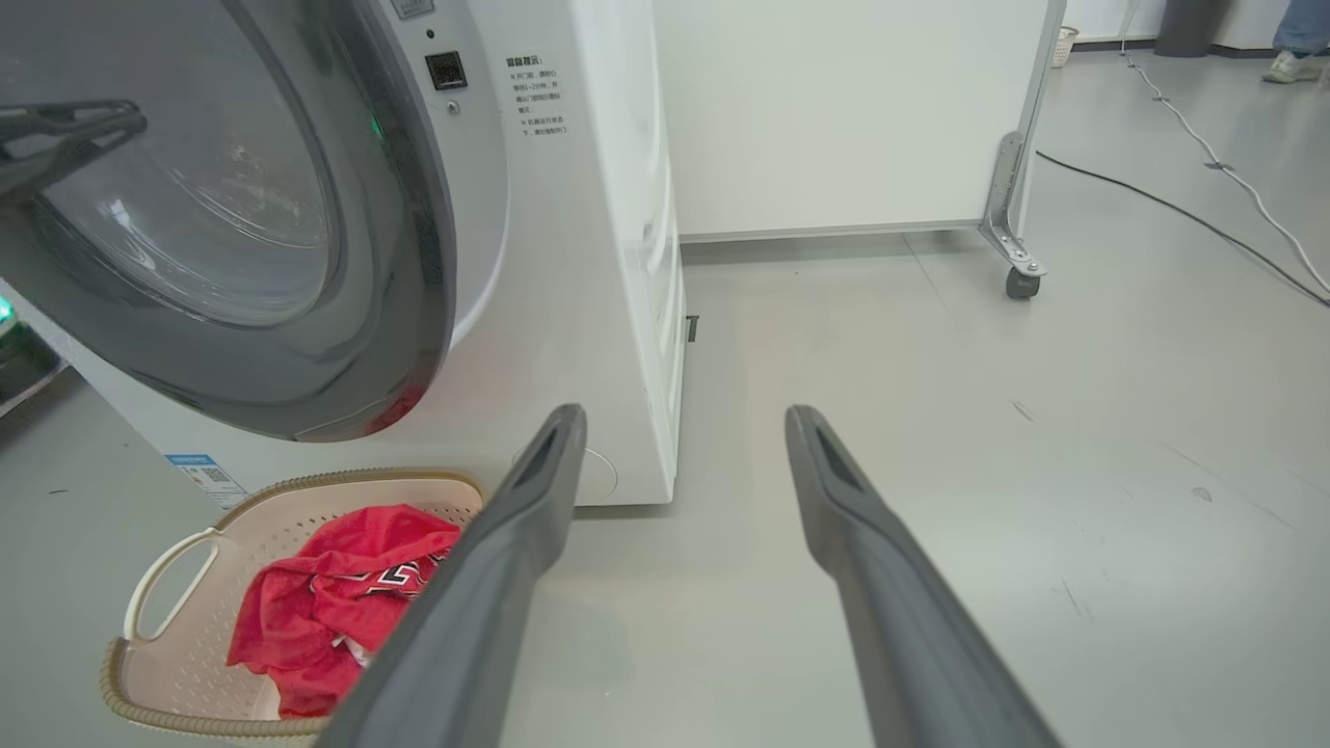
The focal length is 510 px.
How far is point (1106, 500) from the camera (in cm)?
53.3
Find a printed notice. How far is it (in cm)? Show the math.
Location: (533, 76)
Opposite edges: (513, 99), (564, 91)
Apparent size = sqrt((564 - 513)^2 + (99 - 91)^2) = 52 px
True size: about 3.1 cm
Distance from the camera = focal length * true size / apparent size = 510 * 3.1 / 52 = 30.4 cm
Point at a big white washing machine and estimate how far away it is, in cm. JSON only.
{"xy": [229, 204], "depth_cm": 40.6}
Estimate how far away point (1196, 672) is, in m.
0.40
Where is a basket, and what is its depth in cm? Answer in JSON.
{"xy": [173, 689], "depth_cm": 37.3}
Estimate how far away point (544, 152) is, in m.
0.32
